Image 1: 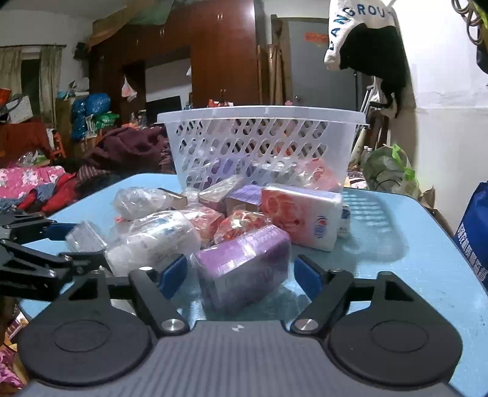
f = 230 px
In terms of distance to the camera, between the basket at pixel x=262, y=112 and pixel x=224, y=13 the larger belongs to pixel x=224, y=13.
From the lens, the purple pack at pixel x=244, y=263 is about 11.7 cm away.
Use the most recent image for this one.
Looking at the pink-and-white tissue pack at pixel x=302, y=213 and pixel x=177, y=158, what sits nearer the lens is the pink-and-white tissue pack at pixel x=302, y=213.
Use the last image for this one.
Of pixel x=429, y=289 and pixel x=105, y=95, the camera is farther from pixel x=105, y=95.
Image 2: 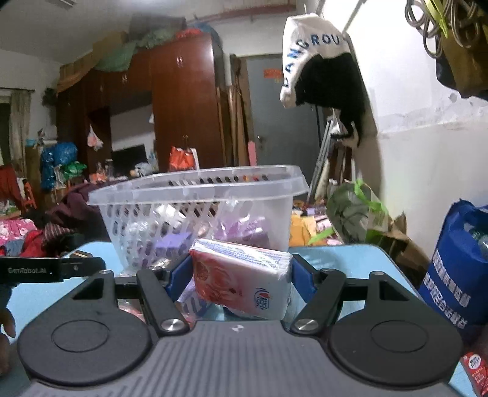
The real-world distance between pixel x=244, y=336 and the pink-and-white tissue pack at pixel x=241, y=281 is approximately 6.7 cm.
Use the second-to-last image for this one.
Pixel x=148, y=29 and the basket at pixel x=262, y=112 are 308.6 cm apart.
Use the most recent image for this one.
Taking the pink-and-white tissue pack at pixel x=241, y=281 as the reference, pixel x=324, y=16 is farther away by 104.1 cm.
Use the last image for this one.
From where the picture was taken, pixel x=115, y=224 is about 26.9 cm away.
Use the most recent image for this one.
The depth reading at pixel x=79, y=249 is 39.7 cm.
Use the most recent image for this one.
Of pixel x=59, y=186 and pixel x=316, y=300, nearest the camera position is pixel x=316, y=300.
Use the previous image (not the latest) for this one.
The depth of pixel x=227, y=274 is 11.2 cm.
